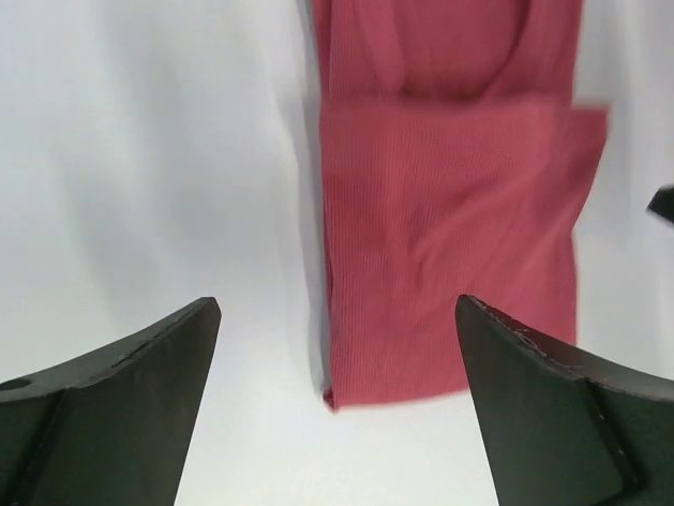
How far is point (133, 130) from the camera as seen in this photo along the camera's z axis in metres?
0.210

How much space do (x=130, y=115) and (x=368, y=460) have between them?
0.240 meters

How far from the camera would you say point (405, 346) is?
0.803ft

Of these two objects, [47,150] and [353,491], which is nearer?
[47,150]

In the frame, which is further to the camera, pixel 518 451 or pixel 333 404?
pixel 333 404

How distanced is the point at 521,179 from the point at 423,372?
132 millimetres

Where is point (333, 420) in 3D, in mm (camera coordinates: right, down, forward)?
(-2, 100, 249)

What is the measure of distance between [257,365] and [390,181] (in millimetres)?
126

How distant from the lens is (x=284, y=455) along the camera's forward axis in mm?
242

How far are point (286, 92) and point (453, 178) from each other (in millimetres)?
104

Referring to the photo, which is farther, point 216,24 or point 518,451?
point 216,24

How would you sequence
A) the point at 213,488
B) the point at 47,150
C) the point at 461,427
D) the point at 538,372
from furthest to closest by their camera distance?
the point at 461,427
the point at 213,488
the point at 47,150
the point at 538,372

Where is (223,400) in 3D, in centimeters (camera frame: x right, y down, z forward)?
(-6.4, 8.2, 23.2)

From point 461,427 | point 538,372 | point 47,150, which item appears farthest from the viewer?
point 461,427

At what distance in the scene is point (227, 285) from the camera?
0.228m

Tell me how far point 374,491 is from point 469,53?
0.273 meters

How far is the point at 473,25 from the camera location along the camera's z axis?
23.8 cm

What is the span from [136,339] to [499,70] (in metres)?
0.243

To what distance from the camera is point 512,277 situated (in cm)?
26.0

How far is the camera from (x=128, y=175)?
0.695ft

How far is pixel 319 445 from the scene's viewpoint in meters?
0.248

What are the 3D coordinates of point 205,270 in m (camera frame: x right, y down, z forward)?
(-0.071, 0.009, 0.224)

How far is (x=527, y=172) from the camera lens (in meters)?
0.255
